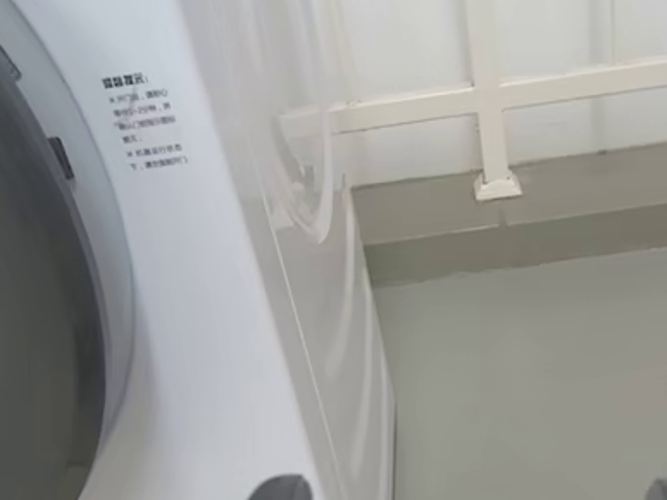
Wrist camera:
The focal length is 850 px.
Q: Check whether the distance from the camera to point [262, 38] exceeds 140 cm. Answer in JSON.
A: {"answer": false}
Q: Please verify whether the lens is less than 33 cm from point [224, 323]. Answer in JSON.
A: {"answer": false}
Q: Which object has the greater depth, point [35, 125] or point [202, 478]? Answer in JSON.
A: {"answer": "point [202, 478]"}
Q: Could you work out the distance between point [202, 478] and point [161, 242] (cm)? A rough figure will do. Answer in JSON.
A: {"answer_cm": 15}
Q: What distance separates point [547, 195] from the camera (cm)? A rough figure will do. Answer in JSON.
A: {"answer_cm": 121}
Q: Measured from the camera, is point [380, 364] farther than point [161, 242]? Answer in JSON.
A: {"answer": true}
